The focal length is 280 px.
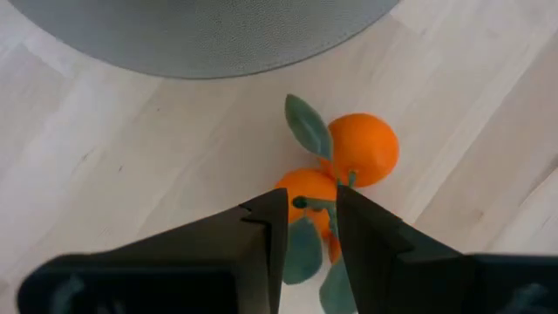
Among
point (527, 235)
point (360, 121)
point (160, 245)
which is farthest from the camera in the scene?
point (527, 235)

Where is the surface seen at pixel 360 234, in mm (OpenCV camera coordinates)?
(24, 22, 79)

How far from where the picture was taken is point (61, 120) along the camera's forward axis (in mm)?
185

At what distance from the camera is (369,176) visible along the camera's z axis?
0.146m

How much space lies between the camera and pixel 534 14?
0.179 metres

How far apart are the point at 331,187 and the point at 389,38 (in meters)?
0.109

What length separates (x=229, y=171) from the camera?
18.1 centimetres

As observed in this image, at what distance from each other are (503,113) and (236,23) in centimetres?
18.1

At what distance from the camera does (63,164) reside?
0.184m

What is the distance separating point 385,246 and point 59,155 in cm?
20.9

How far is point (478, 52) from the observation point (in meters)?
0.179

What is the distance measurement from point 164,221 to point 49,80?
12.3 centimetres

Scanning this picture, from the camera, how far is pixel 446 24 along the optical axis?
7.11 inches

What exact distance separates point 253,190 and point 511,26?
19.7 cm

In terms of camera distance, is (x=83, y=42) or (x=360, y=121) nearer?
(x=360, y=121)

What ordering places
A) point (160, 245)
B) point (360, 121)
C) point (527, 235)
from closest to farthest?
point (160, 245) < point (360, 121) < point (527, 235)

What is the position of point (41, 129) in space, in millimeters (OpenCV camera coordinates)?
(-157, -18, 185)

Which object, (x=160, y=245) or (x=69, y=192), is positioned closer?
(x=160, y=245)

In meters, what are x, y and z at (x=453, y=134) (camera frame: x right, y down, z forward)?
(0.113, -0.013, 0.178)

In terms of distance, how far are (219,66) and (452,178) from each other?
166 millimetres

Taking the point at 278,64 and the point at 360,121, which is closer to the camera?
the point at 360,121

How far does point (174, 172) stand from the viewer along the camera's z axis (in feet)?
0.596

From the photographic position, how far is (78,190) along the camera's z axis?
0.183 metres
